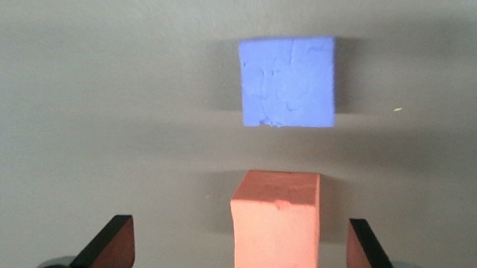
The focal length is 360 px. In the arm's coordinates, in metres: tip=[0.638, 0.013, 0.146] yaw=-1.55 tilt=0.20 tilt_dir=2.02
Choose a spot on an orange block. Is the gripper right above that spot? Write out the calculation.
Orange block: pixel (274, 204)
Spot straight below the gripper: (283, 145)
Error right in the picture ≈ 0.000 m
Error up in the picture ≈ -0.028 m
Picture right, in the arm's axes = (cos(yaw), sin(yaw)) = (cos(-1.55), sin(-1.55)) = (0.021, -1.000)
Picture up, in the arm's axes = (-sin(yaw), cos(yaw)) = (1.000, 0.021)
Move = error right * picture right + error up * picture up = 0.000 * (0.021, -1.000) + (-0.028) * (1.000, 0.021) = (-0.028, -0.001) m
New position = tip + move = (0.638, 0.013) + (-0.028, -0.001) = (0.610, 0.012) m
Length of the move = sqrt((-0.028)^2 + (-0.001)^2) = 0.028 m
Lined up (within 0.02 m)? 0.028 >= 0.02, so no
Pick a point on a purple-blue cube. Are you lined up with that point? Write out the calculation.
Purple-blue cube: pixel (286, 72)
Spot straight below the gripper: (283, 145)
Error right in the picture ≈ 0.011 m
Error up in the picture ≈ 0.068 m
Picture right, in the arm's axes = (cos(yaw), sin(yaw)) = (cos(-1.55), sin(-1.55)) = (0.021, -1.000)
Picture up, in the arm's axes = (-sin(yaw), cos(yaw)) = (1.000, 0.021)
Move = error right * picture right + error up * picture up = 0.011 * (0.021, -1.000) + 0.068 * (1.000, 0.021) = (0.068, -0.010) m
New position = tip + move = (0.638, 0.013) + (0.068, -0.010) = (0.706, 0.003) m
Length of the move = sqrt(0.068^2 + (-0.010)^2) = 0.069 m
Lined up (within 0.02 m)? 0.069 >= 0.02, so no
